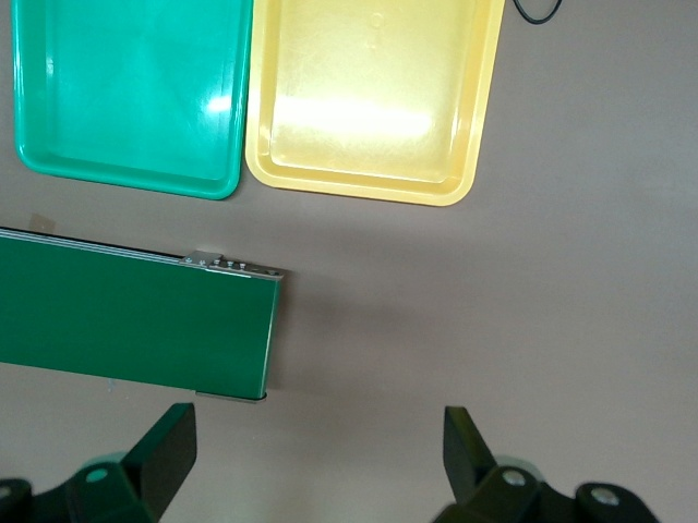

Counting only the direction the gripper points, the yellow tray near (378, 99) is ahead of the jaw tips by 355 mm.
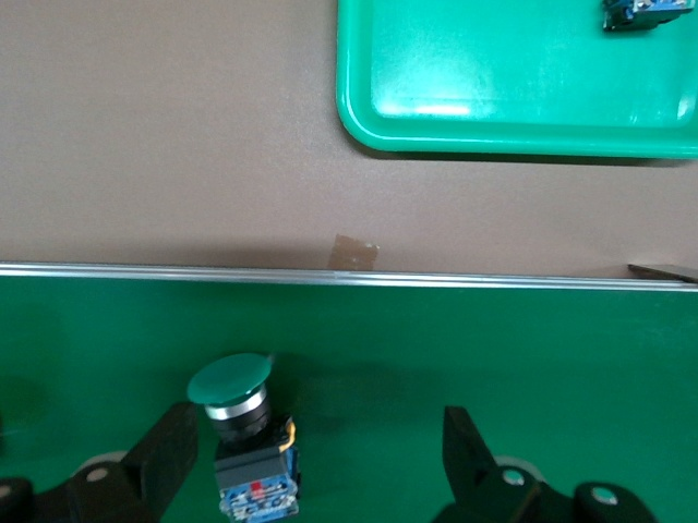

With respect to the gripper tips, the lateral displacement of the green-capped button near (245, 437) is 37 mm left.
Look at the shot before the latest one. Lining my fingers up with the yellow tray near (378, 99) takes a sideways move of 45 mm right.
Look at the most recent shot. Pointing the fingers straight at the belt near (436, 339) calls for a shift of 55 mm right and 14 mm up.
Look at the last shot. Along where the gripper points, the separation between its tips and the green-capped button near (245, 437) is 23 mm.
